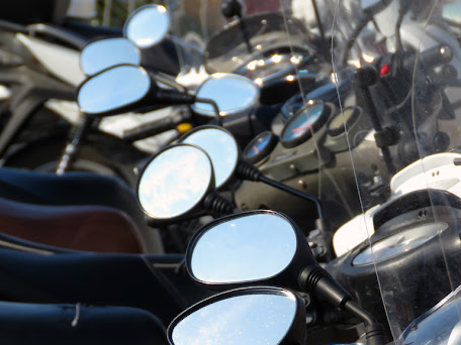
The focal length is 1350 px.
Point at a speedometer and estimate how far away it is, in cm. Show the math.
Position in the image: (304, 124)
Edge pixels: (282, 143), (328, 105)
Span in pixels = sqrt((328 - 282)^2 + (143 - 105)^2) = 60 px
Physical span: about 9.0 cm
Distance = focal length * physical span / span in pixels = 1350 * 9.0 / 60 = 202.5 cm
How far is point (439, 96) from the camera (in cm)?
127.8
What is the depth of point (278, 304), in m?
1.194
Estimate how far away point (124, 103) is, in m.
2.645
